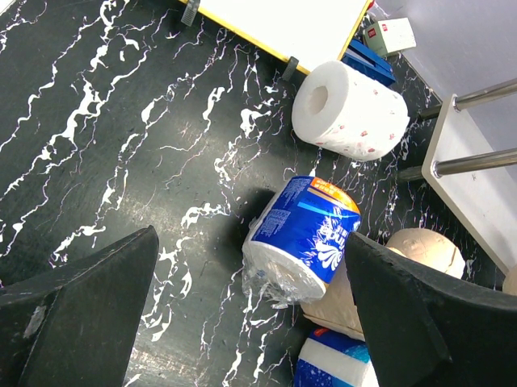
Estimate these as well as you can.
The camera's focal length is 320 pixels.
(1) Estimate how far the white roll located at (347, 113) sits to the left or right of the gripper tips.
Solution: Close to 0.113 m to the right.
(2) I need the distance from the fingertips to the whiteboard located at (313, 32).
Solution: Approximately 0.369 m.
(3) How far should the end effector advance along its axis to be level with the white roll located at (347, 113)?
Solution: Around 0.236 m forward.
